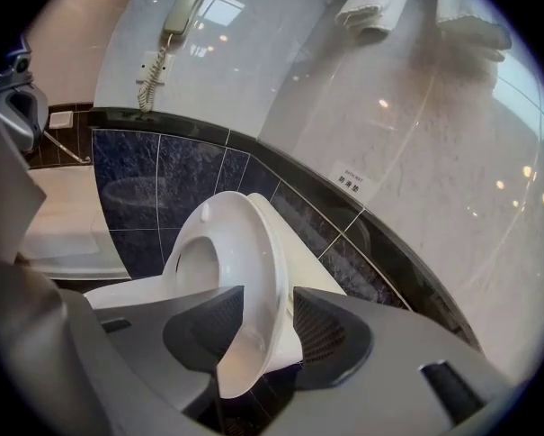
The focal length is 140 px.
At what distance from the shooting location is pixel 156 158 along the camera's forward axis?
1.141 ft

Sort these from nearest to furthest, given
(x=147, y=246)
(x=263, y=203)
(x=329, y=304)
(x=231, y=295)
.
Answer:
(x=329, y=304), (x=231, y=295), (x=263, y=203), (x=147, y=246)

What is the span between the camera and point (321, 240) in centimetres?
29.8

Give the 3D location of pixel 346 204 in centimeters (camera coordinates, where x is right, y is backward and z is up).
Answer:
(14.8, -25.0, 2.6)

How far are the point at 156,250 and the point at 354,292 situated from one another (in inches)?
32.81

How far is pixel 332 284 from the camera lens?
0.232 m

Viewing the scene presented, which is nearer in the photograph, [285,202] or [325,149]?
[325,149]

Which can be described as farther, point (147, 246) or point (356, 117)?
point (147, 246)

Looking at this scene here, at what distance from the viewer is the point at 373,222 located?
0.211 m

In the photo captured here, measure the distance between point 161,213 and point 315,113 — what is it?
2.146 feet

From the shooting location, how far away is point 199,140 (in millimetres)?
391

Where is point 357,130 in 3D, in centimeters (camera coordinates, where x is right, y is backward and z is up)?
(17.3, -22.3, 17.8)

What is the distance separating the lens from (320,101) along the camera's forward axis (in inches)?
10.91

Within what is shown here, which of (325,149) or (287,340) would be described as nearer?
(287,340)

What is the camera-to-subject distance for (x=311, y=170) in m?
0.314

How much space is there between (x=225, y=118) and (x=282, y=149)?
0.756 feet

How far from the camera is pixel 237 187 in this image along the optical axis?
60.8 cm

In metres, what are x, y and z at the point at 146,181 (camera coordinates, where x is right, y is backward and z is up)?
(-0.444, -0.369, 0.131)

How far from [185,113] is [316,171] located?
425 millimetres

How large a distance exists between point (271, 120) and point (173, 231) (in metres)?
0.642

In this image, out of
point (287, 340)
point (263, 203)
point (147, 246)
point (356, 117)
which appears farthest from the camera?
point (147, 246)

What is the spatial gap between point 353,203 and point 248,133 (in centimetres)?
44.3

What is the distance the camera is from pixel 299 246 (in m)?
0.294
